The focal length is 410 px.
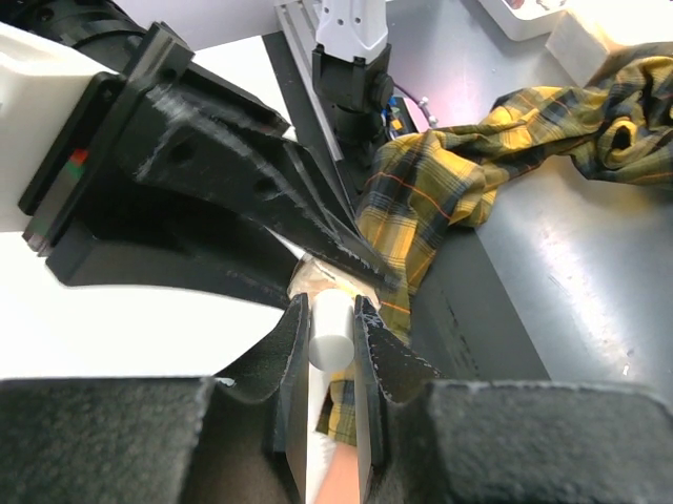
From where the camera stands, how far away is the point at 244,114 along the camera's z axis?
14.5 centimetres

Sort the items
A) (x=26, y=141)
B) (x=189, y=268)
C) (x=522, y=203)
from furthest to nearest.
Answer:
(x=522, y=203) → (x=189, y=268) → (x=26, y=141)

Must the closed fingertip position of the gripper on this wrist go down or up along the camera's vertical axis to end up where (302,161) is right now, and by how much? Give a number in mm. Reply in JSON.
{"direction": "up", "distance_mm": 58}

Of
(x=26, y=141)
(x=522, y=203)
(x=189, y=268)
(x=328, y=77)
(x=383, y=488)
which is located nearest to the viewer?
(x=383, y=488)

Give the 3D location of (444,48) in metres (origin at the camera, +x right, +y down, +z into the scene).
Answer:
(0.163, -0.322, 0.628)

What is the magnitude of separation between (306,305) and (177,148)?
0.061 metres

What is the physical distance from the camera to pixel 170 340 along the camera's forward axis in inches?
18.00

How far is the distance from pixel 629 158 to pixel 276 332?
0.539 meters

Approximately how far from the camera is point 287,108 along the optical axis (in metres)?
0.592

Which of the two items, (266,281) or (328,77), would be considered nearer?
(266,281)

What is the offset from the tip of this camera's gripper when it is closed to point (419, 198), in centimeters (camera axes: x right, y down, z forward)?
(8.7, -8.0, 28.8)

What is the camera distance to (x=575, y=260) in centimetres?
47.4

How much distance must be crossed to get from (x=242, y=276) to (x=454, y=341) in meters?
0.337

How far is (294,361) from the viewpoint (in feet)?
0.294

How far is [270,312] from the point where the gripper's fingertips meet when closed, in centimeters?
32.9

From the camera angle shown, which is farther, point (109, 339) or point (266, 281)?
point (109, 339)

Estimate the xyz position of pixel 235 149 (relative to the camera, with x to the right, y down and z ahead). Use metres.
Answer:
(-0.030, -0.032, 0.121)

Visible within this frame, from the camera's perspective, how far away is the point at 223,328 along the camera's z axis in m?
0.461

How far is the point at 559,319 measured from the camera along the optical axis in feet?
1.464

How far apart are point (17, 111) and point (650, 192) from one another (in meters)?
0.624

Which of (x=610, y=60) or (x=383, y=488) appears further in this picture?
(x=610, y=60)

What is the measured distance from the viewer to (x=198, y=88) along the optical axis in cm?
12.9

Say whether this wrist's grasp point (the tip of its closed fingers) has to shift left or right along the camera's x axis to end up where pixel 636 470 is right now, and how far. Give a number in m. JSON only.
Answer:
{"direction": "right", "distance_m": 0.024}

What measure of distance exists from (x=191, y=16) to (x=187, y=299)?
0.471 m

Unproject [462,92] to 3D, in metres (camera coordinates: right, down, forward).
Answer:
(0.178, -0.238, 0.589)

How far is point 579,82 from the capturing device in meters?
0.577

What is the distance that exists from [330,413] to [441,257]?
0.700ft
